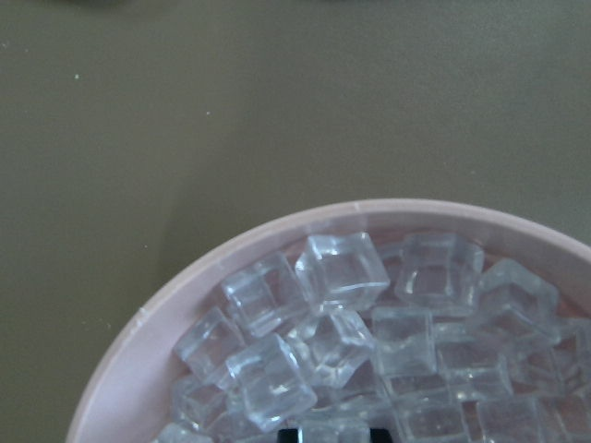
Find the distance between point (201, 137) and the camera.
A) 33.6 centimeters
B) 50.2 centimeters
C) 22.5 centimeters
=> C
Point (283, 340) or point (279, 107), farther from camera?
A) point (283, 340)
B) point (279, 107)
=> B
I need to know which is nearer the camera, point (31, 318) or point (435, 374).
A) point (31, 318)
B) point (435, 374)
=> B
Which object has the greater depth, point (179, 341) or point (502, 115)?
A) point (502, 115)
B) point (179, 341)
=> A
